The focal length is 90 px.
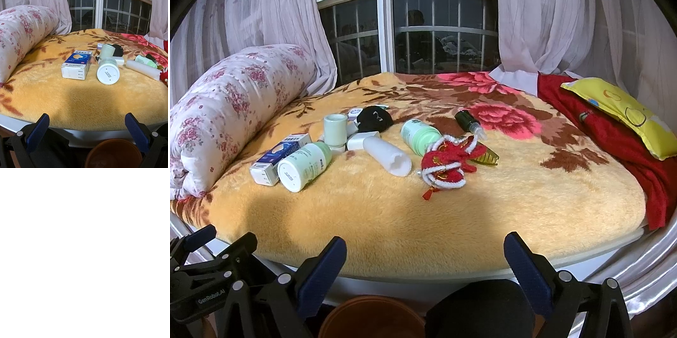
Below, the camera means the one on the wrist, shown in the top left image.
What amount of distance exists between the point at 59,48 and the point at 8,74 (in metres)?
0.246

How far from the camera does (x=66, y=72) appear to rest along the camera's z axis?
0.642 ft

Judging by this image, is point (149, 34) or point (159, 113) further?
point (149, 34)

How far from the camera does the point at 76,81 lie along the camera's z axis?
0.197m

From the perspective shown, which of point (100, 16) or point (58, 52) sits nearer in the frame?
point (58, 52)

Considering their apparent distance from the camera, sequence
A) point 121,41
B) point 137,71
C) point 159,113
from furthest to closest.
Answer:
point 121,41 > point 137,71 > point 159,113

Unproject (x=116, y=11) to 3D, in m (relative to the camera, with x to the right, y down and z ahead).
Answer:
(0.282, -0.656, 0.605)

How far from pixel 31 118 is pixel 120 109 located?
0.171m

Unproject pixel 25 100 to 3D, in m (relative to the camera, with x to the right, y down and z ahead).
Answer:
(-0.117, 0.031, 0.159)

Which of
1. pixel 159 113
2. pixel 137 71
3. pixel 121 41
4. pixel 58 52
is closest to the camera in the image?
pixel 159 113

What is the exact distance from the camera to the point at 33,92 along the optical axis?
169 millimetres

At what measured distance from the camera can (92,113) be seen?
6.08 inches

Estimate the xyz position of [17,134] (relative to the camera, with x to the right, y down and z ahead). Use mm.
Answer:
(-60, 44, 58)

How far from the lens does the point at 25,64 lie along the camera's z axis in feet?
0.897

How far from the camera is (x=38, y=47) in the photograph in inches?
15.98

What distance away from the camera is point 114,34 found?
0.608 meters

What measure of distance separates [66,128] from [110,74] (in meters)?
0.132

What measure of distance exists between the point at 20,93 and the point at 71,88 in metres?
0.111

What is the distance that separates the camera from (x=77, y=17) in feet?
2.232

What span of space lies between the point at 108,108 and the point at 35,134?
0.407ft

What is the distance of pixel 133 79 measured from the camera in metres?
0.200

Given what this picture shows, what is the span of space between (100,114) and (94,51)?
0.285m

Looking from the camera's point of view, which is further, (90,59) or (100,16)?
(100,16)
